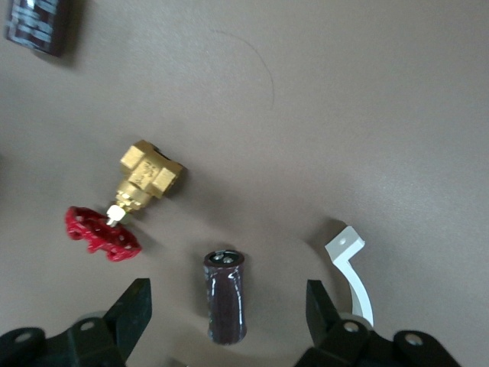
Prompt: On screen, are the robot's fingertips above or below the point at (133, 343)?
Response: In the image, the robot's fingertips are above the point at (133, 343).

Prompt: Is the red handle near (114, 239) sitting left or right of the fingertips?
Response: It's left for the red handle near (114, 239).

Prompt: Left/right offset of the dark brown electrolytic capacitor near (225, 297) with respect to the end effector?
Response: 4 millimeters left, more or less.

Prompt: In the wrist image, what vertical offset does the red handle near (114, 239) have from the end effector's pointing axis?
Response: It's 27 millimeters up.

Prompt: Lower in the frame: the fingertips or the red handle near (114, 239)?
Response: In the frame, the fingertips appear lower than the red handle near (114, 239).

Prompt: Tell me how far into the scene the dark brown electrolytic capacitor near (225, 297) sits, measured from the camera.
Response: About 205 millimeters.

